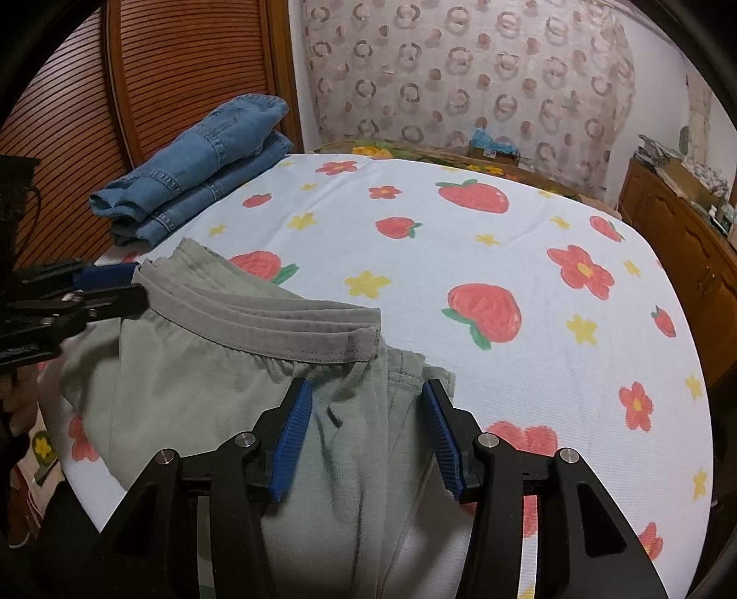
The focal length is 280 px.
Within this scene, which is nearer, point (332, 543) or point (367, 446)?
point (332, 543)

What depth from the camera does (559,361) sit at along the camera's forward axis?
0.14 meters

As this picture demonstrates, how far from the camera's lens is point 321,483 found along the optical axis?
3.91 inches

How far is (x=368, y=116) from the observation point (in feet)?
5.54

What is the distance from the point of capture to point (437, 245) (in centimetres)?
20.8

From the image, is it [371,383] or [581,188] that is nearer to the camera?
[371,383]

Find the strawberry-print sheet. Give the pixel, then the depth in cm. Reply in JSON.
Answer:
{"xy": [507, 258], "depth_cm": 19.6}

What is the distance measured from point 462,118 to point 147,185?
190.9cm

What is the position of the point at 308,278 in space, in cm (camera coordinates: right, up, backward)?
(-3.7, 2.5, -19.0)

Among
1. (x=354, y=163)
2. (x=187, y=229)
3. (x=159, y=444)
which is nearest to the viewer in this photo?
(x=159, y=444)

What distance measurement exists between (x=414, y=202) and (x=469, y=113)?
1.80 meters

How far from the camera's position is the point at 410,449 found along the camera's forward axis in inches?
4.31

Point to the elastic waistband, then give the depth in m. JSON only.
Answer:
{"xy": [286, 332], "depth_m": 0.140}

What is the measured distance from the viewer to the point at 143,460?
9.2 centimetres

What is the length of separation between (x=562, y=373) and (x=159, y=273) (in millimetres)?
256

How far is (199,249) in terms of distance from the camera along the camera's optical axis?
7.60 inches

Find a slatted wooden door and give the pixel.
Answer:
(69,138)

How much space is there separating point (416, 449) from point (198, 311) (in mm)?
137

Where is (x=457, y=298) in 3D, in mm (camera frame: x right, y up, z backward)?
(56, 11, -171)

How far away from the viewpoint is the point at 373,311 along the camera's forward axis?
0.14 m
